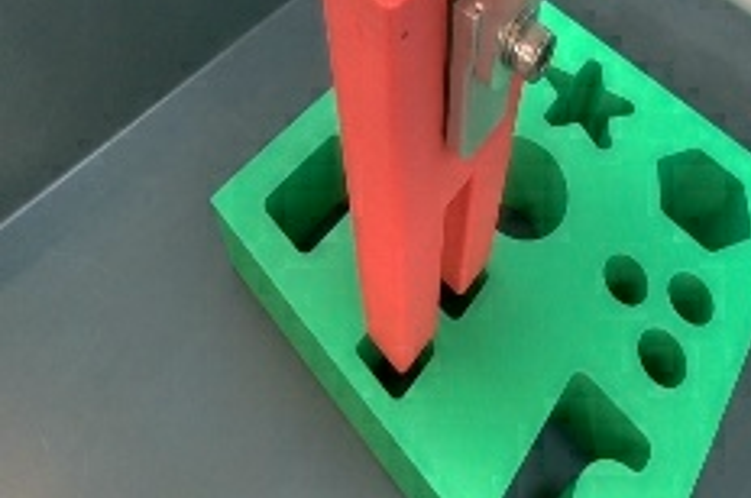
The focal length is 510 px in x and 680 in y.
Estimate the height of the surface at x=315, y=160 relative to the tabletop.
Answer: about 4.3 centimetres
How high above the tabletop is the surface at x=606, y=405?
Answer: about 4.3 centimetres
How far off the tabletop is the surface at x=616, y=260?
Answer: about 4.5 centimetres
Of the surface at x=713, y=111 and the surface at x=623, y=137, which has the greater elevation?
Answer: the surface at x=623, y=137
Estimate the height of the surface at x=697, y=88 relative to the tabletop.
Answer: about 2.0 centimetres
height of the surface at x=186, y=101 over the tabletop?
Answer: about 0.0 centimetres
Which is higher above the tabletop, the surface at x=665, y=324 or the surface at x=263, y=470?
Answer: the surface at x=665, y=324
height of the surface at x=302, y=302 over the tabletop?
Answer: about 4.8 centimetres
